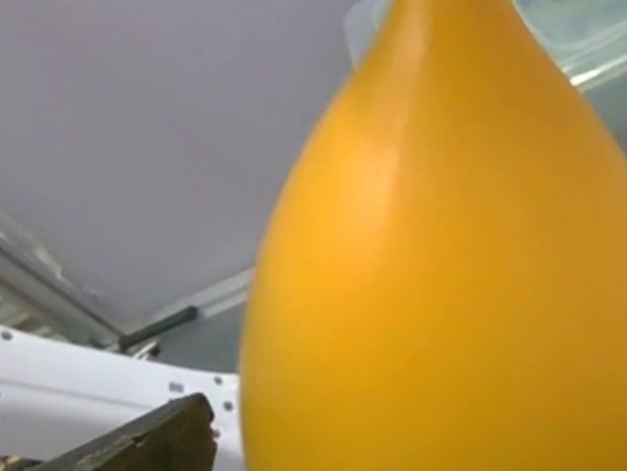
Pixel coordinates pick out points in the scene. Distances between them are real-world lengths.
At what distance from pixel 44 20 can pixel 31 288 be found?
25.0cm

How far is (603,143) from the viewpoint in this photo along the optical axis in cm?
11.2

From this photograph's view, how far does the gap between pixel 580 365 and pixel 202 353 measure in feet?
2.299

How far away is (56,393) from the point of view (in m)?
0.430

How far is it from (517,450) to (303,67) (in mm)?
589

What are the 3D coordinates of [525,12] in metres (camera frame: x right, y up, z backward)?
(0.130, 0.137, -0.506)

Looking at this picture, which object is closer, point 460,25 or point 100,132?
point 460,25

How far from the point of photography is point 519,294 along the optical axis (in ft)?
0.339

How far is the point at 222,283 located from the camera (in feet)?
2.722

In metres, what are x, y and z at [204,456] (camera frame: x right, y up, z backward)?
(-0.019, -0.040, -0.153)

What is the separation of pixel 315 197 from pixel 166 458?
50 mm

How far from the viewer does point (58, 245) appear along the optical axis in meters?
0.789

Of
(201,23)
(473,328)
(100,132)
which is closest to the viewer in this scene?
(473,328)

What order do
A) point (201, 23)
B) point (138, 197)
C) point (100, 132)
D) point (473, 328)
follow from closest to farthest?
point (473, 328) → point (201, 23) → point (100, 132) → point (138, 197)

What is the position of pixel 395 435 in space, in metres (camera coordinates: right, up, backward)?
(0.011, -0.026, -0.108)

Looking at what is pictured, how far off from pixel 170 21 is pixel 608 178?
0.566 m

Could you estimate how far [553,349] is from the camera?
10.4cm

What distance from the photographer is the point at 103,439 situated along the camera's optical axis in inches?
5.01

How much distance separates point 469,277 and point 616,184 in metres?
0.027

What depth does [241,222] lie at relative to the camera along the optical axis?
785mm

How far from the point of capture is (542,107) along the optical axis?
0.107 metres

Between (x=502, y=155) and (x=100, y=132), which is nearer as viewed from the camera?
(x=502, y=155)

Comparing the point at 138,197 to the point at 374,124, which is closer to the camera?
the point at 374,124
